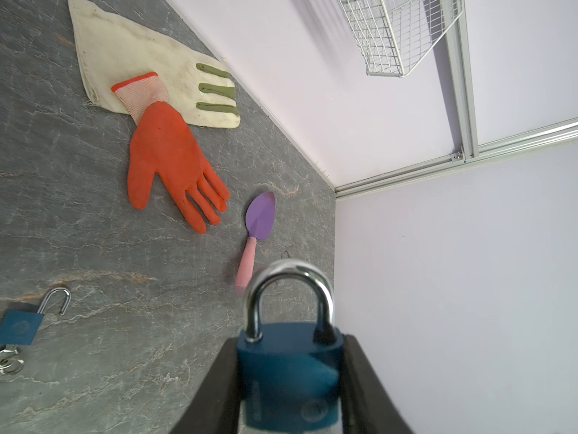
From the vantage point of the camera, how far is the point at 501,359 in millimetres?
514

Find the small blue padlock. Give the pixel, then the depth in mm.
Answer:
[17, 327], 206 mm

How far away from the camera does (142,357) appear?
0.941 ft

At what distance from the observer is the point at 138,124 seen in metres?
0.318

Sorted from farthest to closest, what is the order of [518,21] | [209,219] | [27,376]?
[518,21] → [209,219] → [27,376]

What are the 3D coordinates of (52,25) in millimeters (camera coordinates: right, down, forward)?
(-269, -203, 268)

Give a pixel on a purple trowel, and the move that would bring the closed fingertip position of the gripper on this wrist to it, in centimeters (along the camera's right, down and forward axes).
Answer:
(261, 216), offset (-5.4, -5.1, 39.6)

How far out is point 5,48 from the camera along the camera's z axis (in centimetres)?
23.5

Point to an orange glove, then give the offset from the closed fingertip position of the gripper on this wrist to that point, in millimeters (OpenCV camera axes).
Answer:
(165, 157), offset (-167, -126, 236)

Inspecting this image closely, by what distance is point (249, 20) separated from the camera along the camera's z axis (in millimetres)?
450

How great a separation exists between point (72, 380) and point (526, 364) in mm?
739

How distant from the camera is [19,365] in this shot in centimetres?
21.0

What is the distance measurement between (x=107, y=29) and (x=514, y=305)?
0.853 metres

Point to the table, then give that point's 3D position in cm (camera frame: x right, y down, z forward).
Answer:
[46,210], at (-24.4, -0.7, 23.9)

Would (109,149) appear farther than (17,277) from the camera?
Yes

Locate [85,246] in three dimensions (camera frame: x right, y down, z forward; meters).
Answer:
(-0.221, 0.030, 0.260)

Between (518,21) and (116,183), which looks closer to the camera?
(116,183)

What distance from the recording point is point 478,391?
0.515 meters

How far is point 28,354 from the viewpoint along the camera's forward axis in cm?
21.5

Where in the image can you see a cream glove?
(143, 56)

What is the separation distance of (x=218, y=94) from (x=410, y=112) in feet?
1.484

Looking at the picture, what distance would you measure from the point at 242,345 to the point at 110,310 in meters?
0.267
